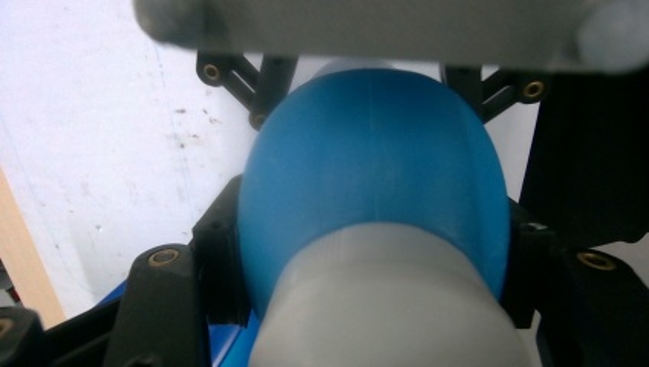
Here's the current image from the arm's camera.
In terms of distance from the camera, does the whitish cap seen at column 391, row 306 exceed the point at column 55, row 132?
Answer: No.
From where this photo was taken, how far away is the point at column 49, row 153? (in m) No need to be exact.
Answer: 0.33 m.
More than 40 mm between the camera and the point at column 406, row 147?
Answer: Yes.
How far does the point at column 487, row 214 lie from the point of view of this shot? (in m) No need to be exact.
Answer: 0.07 m.
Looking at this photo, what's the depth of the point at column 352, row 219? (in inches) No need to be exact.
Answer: 3 in.
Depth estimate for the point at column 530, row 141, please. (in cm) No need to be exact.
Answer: 26 cm.
